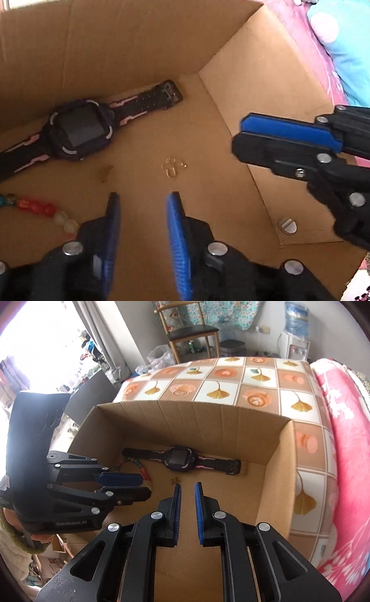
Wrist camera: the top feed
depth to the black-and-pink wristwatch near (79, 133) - 0.17 metres
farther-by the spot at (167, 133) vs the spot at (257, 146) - 0.10 metres
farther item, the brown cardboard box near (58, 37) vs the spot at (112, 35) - The spot at (112, 35)
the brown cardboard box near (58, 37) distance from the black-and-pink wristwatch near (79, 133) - 0.08 metres
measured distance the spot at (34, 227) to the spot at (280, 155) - 0.16 metres
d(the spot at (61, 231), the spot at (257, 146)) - 0.14 metres
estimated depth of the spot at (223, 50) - 0.23 metres
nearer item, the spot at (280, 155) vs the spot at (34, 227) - The spot at (280, 155)
